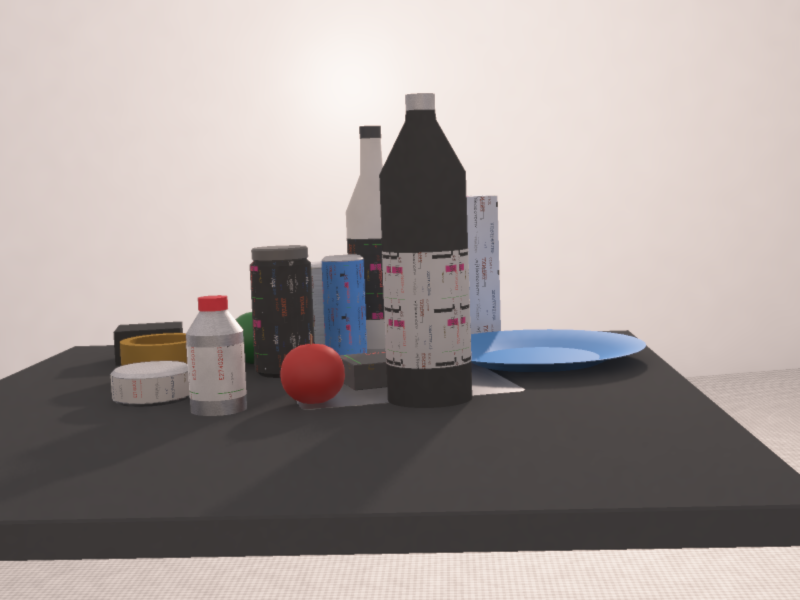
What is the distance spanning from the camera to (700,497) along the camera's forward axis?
2.360ft

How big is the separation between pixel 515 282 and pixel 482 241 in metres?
3.74

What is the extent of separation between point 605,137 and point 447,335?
4.28 meters

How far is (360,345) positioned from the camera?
1.30 meters

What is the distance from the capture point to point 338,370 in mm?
1052

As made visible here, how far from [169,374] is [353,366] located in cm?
19.6

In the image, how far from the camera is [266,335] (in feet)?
3.97

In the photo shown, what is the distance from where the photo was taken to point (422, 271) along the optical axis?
101.4 centimetres

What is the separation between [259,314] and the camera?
1.21m

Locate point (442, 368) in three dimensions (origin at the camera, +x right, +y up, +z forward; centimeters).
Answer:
(4.2, -6.8, 102.7)

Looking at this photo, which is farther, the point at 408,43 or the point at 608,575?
the point at 408,43

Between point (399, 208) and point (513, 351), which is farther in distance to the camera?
point (513, 351)

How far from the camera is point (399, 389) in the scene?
1.04 metres

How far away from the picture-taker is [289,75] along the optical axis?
475.2cm

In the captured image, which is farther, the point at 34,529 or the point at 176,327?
the point at 176,327

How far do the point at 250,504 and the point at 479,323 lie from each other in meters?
0.70

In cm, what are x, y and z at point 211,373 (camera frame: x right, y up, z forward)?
(-18.7, -7.3, 102.7)
